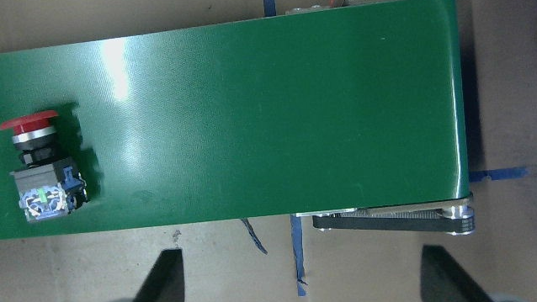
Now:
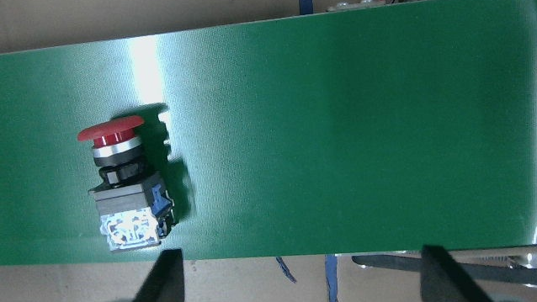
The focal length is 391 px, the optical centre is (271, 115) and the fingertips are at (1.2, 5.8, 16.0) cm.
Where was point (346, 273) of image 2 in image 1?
[310, 243]
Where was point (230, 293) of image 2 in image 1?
[209, 266]
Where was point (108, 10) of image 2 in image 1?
[99, 17]
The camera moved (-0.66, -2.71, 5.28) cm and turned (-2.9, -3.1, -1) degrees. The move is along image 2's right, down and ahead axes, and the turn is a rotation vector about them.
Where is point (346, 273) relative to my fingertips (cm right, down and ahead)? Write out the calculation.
Match in image 1: (310, 243)
Lens distortion: small
Without the rotation = (310, 243) rotated by (2.9, 3.1, 1) degrees = (329, 223)
Shift in y = 223 - 273 = -50 px
Pixels from centre = 223 - 115 = 108 px
Depth = (focal length * move down - pixels from centre * move ahead) / shift = (391 * (-2.71) - 108 * 5.28) / (-50) = (-1059.61 - 570.24) / (-50) = -1629.85 / (-50) = 32.6 cm
Right of the camera = (x - centre x) * depth / focal length = (346 - 271) * 32.6 / 391 = 6.3 cm
Down from the camera = (y - centre y) * depth / focal length = (273 - 115) * 32.6 / 391 = 13.2 cm
Offset = (right, down, depth) - fingertips = (6.3, 13.2, 32.6) - (1.2, 5.8, 16.0) = (5.1, 7.4, 16.6) cm
Between the fingers? no
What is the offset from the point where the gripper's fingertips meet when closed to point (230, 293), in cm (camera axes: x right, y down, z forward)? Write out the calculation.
Match in image 1: (209, 266)
Lens distortion: small
Without the rotation = (209, 266) rotated by (2.9, 3.1, 1) degrees = (229, 242)
Shift in y = 242 - 293 = -51 px
Pixels from centre = 242 - 115 = 127 px
Depth = (focal length * move down - pixels from centre * move ahead) / shift = (391 * (-2.71) - 127 * 5.28) / (-51) = (-1059.61 - 670.56) / (-51) = -1730.17 / (-51) = 33.9 cm
Right of the camera = (x - centre x) * depth / focal length = (230 - 271) * 33.9 / 391 = -3.6 cm
Down from the camera = (y - centre y) * depth / focal length = (293 - 115) * 33.9 / 391 = 15.4 cm
Offset = (right, down, depth) - fingertips = (-3.6, 15.4, 33.9) - (1.2, 5.8, 16.0) = (-4.8, 9.6, 17.9) cm
Between the fingers? no
